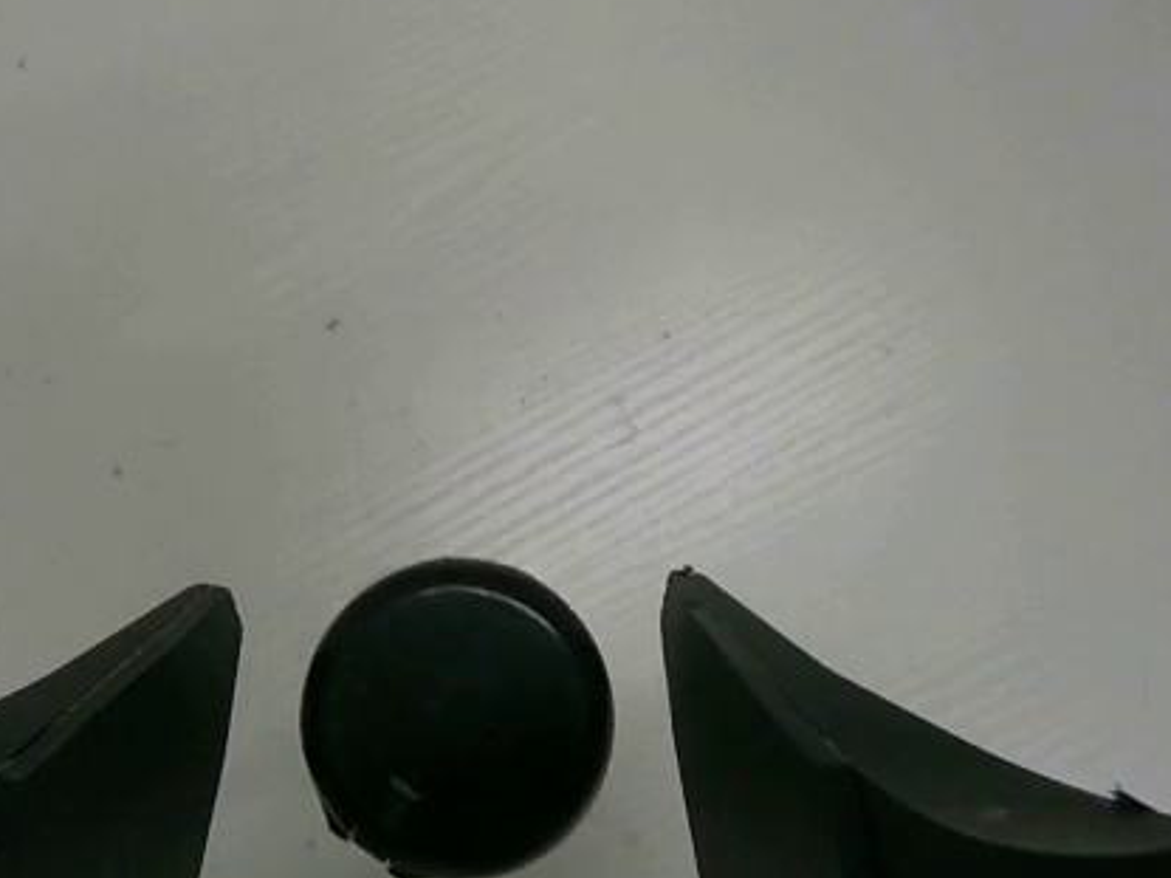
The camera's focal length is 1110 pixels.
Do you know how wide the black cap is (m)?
0.040 m
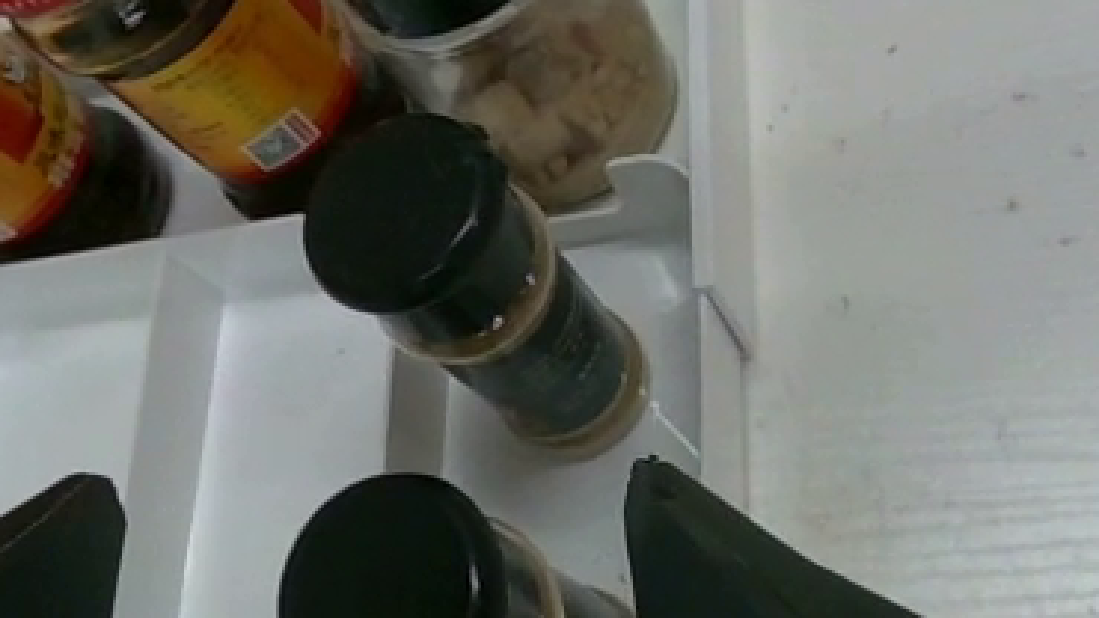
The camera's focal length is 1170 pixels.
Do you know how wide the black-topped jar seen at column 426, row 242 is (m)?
0.035 m
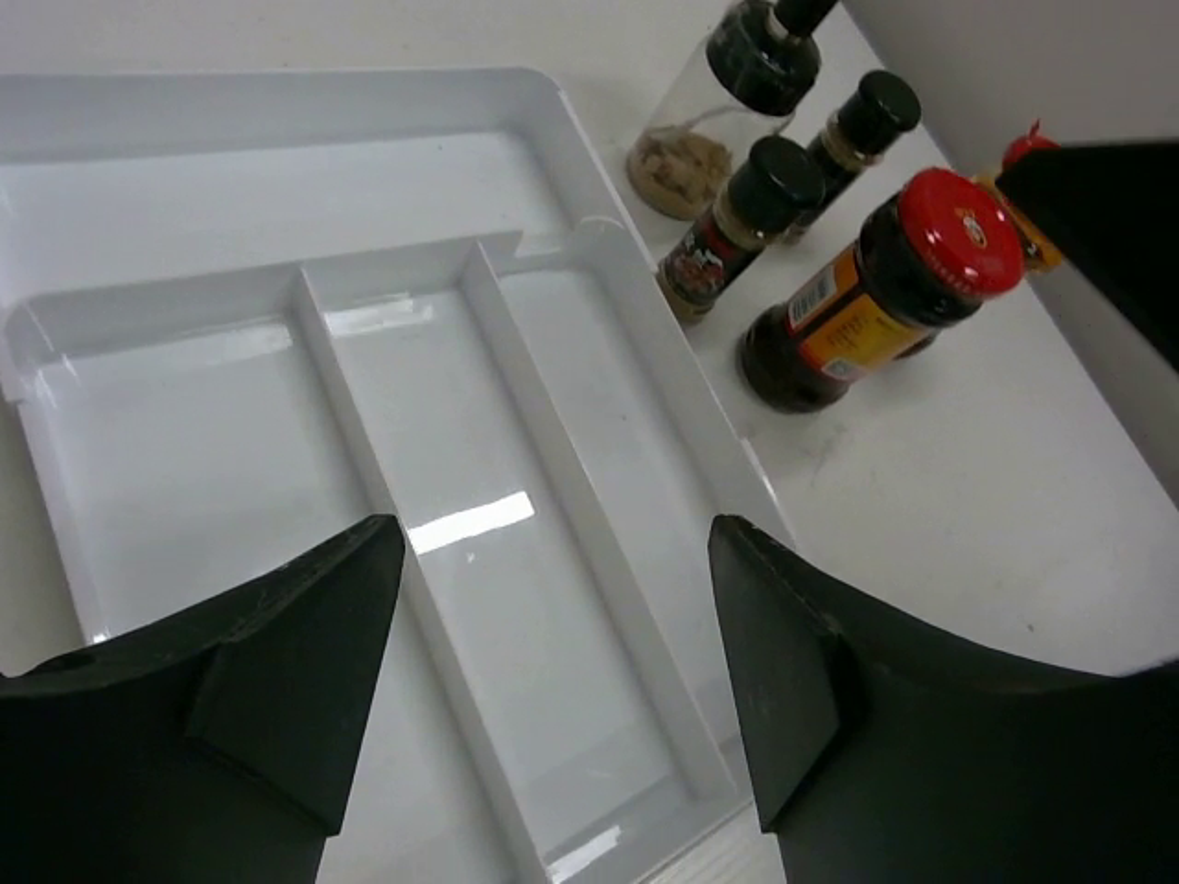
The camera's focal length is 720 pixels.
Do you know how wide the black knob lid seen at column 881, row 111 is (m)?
0.044 m
